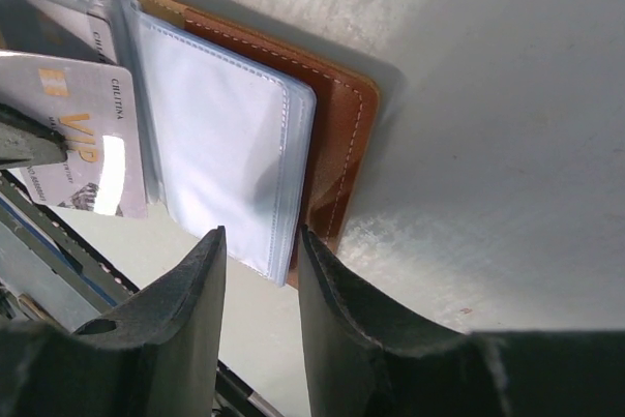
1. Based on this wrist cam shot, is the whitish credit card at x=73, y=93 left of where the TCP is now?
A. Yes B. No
A
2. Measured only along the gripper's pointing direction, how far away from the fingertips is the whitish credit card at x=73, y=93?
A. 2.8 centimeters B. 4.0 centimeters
B
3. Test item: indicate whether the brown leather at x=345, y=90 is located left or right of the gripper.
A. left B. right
B
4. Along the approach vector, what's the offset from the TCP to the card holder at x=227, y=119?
1.8 centimeters
